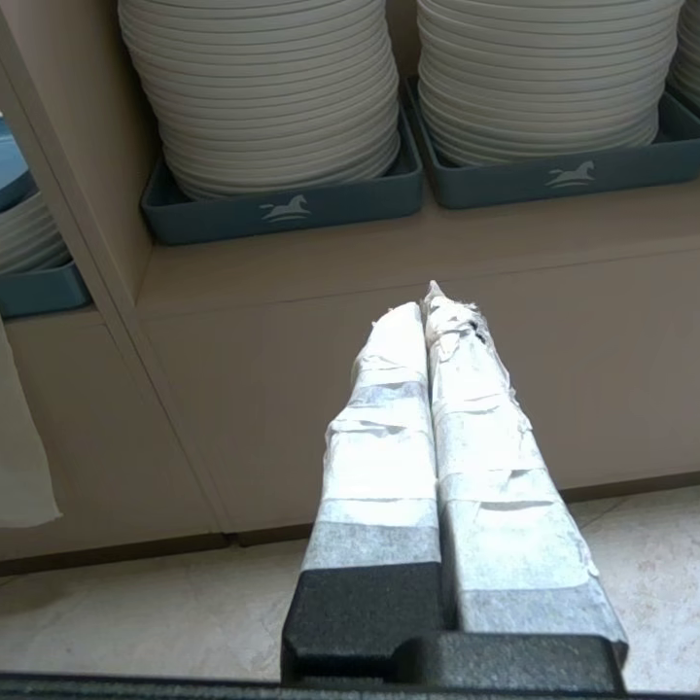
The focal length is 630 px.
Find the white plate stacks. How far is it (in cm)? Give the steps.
Position in the image: (273, 87)
Endpoints: (148, 98), (397, 98)
Size in the image = 397 - 148 = 249 px
True size ≈ 21.9 cm
Distance = focal length * true size / size in the image = 630 * 21.9 / 249 = 55.4 cm
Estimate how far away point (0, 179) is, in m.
0.533
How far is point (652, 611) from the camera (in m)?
0.686
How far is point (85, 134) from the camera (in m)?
0.463
